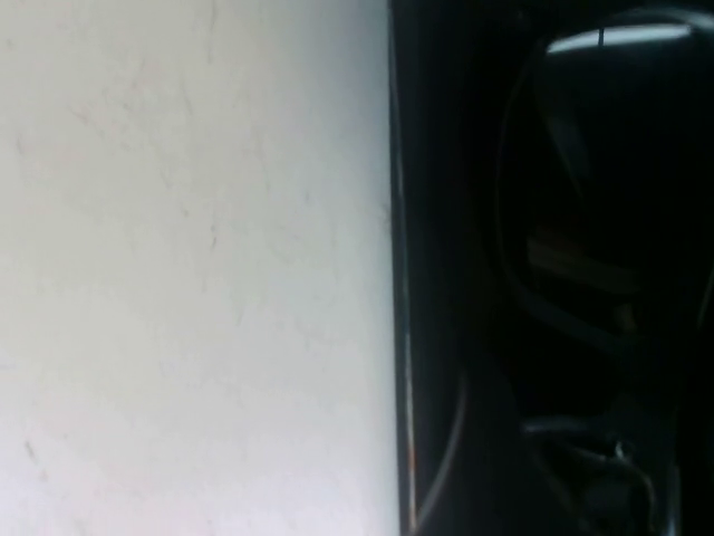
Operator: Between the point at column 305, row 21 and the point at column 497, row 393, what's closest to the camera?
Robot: the point at column 497, row 393
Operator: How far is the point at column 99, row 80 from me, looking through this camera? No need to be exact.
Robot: roughly 148 mm
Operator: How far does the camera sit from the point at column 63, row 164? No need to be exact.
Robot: roughly 153 mm
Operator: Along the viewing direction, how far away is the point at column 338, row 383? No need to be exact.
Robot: roughly 160 mm
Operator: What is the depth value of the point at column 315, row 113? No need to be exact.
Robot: roughly 145 mm
